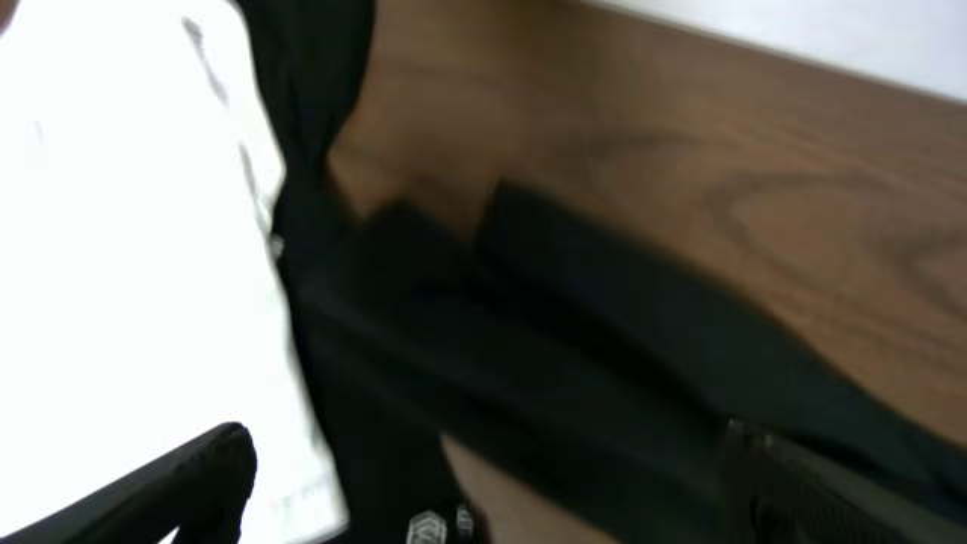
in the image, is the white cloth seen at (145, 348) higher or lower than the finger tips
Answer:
higher
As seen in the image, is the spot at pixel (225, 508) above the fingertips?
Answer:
no
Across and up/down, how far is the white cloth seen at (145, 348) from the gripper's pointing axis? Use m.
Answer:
0.15 m to the left, 0.05 m down
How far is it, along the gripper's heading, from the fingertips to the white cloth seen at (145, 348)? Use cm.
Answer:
11 cm
